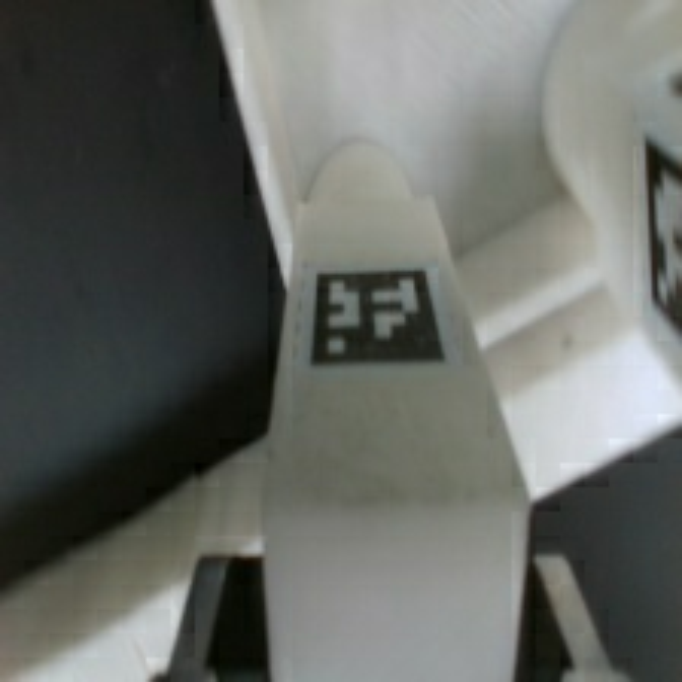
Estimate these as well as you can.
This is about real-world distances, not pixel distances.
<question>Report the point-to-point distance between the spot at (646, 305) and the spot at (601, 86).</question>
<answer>27 mm</answer>
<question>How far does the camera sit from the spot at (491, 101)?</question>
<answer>130 mm</answer>
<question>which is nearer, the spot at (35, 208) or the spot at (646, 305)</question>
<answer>the spot at (646, 305)</answer>
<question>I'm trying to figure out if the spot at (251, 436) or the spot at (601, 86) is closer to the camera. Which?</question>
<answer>the spot at (601, 86)</answer>
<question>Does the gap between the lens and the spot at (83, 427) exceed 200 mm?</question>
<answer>no</answer>
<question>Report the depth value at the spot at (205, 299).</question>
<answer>143 mm</answer>
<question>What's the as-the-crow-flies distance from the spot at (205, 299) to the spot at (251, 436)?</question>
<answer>29 mm</answer>
